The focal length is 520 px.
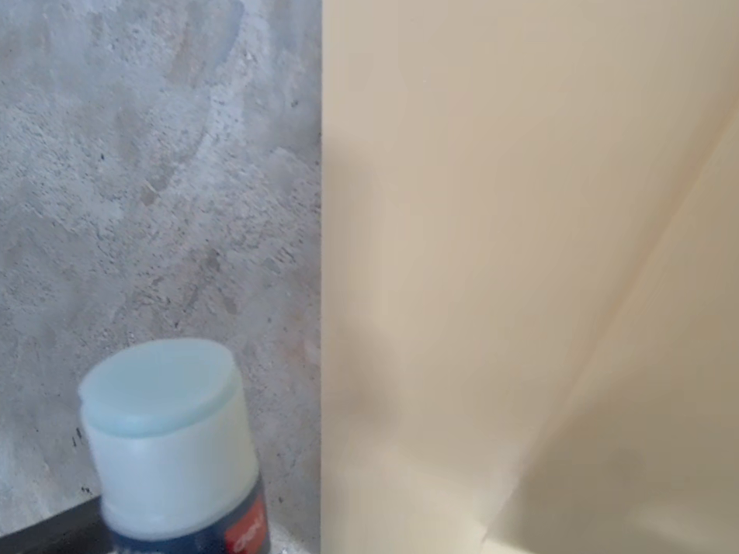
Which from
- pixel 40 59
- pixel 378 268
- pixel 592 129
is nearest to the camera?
pixel 592 129

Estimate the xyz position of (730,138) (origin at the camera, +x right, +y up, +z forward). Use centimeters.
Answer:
(5.5, 2.0, 7.2)

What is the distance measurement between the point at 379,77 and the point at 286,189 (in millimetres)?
39

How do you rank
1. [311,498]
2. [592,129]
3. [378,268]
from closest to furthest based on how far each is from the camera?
1. [592,129]
2. [378,268]
3. [311,498]

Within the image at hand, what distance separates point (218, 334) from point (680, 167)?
5.37 inches

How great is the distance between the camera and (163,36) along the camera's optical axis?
0.541 feet

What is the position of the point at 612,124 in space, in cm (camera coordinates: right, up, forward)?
(4.1, 2.4, 8.4)

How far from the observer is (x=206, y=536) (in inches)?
3.59

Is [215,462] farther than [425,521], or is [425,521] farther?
[425,521]

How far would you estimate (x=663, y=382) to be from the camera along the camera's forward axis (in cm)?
8.2

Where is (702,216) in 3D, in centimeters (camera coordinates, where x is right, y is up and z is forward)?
(5.3, 0.9, 7.5)

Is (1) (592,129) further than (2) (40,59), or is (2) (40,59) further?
(2) (40,59)

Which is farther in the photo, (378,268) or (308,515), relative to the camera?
(308,515)

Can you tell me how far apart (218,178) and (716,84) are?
0.413 feet

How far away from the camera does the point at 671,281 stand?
80 mm

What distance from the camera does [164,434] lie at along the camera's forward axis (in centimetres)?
8.5

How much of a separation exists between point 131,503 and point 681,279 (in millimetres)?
95

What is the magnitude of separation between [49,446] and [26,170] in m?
0.12

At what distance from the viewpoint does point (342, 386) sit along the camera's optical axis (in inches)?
5.40

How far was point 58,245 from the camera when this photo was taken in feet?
0.76

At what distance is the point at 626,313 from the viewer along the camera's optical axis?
3.36 inches

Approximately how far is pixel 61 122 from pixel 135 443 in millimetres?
162

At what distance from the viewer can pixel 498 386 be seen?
105 millimetres
